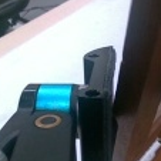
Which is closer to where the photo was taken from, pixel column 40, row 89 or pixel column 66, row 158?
pixel column 66, row 158
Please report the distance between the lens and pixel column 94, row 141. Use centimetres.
8.6
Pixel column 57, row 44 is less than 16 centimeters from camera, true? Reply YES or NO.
NO
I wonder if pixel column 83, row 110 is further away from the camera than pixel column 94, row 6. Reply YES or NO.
NO
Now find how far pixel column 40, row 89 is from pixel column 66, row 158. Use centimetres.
3.2
